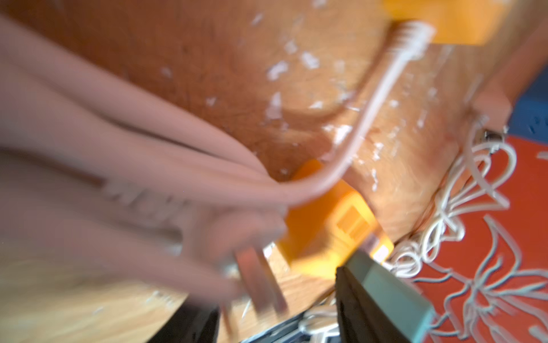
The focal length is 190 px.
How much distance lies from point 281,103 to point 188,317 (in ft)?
0.27

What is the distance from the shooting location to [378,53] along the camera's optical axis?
3.91 inches

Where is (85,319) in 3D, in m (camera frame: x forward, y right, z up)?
(0.081, -0.081, -0.060)

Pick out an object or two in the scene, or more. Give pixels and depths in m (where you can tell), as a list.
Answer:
- yellow power strip (326, 226): 0.088 m
- white plug (219, 243)

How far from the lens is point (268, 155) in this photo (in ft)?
0.30

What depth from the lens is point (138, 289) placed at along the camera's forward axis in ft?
0.29

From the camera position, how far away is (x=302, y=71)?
81 millimetres

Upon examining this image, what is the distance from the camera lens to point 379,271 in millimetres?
115

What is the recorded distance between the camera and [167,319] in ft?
0.36

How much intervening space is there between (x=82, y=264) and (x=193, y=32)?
0.08 metres

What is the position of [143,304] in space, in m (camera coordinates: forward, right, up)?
(0.094, -0.066, -0.064)

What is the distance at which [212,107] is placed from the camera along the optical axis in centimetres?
6.8

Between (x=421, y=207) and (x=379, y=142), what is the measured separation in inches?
10.19

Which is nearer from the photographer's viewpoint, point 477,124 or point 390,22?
point 390,22

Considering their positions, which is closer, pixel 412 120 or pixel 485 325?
pixel 412 120

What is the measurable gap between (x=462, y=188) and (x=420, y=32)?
354 mm

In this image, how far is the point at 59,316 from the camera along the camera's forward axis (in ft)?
0.24

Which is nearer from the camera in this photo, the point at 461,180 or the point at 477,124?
the point at 477,124
